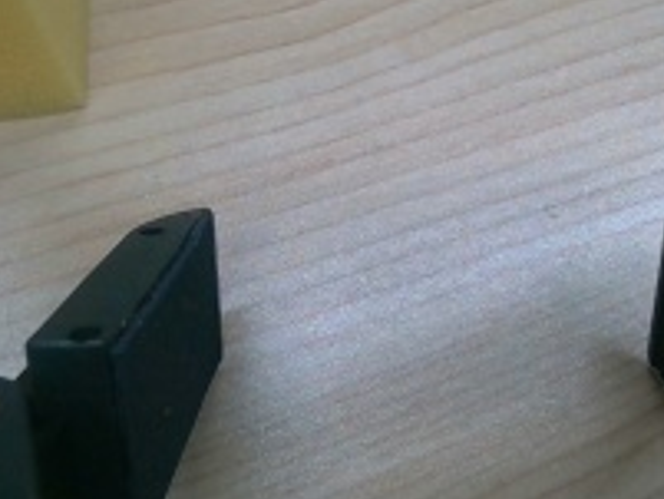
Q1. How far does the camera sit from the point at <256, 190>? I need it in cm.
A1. Roughly 12.1 centimetres.

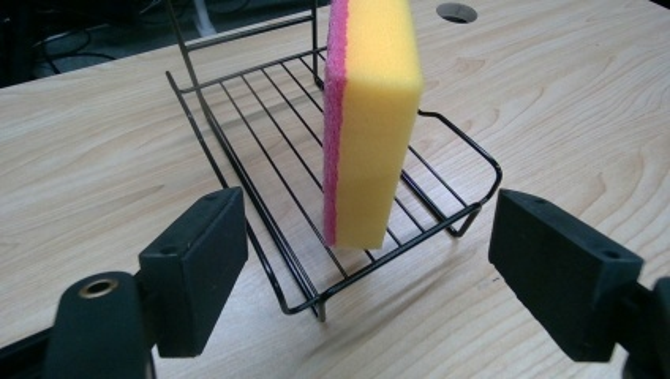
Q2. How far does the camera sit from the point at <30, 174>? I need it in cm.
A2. Roughly 25.1 centimetres.

